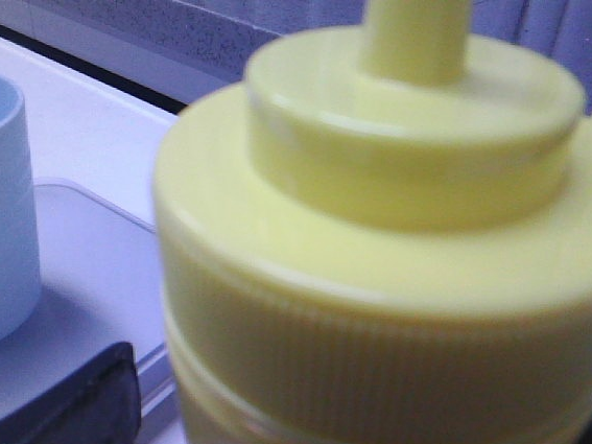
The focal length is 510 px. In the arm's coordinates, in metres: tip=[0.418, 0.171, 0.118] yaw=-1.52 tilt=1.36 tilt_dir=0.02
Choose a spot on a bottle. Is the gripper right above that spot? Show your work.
Bottle: at (398, 262)
Where the gripper would land: (324, 379)
Offset right in the image ≈ 0.001 m
Offset up in the image ≈ -0.031 m, after correcting for the viewing angle (in raw pixels, the point is above the landing spot)
Image right, in the arm's axes = (cos(yaw), sin(yaw)) = (cos(-1.52), sin(-1.52)) = (0.051, -0.999)
Image up, in the arm's axes = (-sin(yaw), cos(yaw)) = (0.999, 0.051)
Move = offset right × image right + offset up × image up = 0.001 × (0.051, -0.999) + (-0.031) × (0.999, 0.051) = (-0.031, -0.003) m
New position = tip + move = (0.418, 0.171) + (-0.031, -0.003) = (0.387, 0.168) m
Distance to move = √((-0.031)² + (-0.003)²) = 0.031 m
Lined up (within 0.02 m)? 0.031 ≥ 0.02, so no
